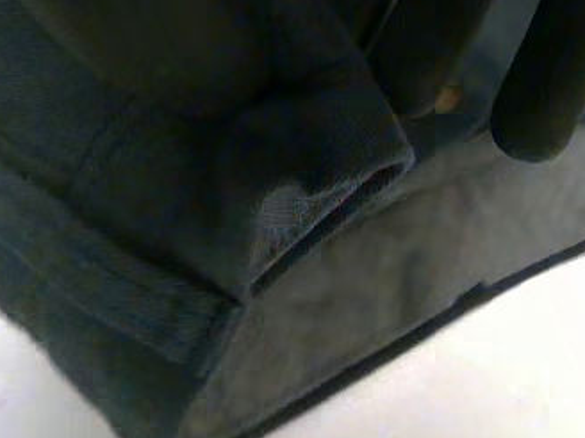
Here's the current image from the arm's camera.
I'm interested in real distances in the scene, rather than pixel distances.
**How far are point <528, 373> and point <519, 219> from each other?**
It comes to 4.4 cm.

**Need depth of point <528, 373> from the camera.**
Around 18.5 cm.

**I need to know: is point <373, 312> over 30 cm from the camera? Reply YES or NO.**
NO

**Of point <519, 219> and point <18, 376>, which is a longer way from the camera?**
Point <519, 219> is deeper.

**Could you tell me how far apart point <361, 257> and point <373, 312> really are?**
Close to 1.5 cm.

